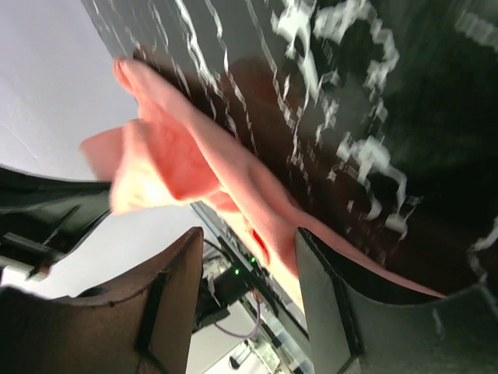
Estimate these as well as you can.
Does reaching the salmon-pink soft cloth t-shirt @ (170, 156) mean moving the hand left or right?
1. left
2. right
1
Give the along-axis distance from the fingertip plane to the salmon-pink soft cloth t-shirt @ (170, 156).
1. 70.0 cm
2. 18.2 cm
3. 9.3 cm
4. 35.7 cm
3
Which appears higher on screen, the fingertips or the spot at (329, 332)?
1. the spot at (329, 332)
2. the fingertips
2
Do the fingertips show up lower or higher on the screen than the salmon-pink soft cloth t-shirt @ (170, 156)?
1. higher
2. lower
2
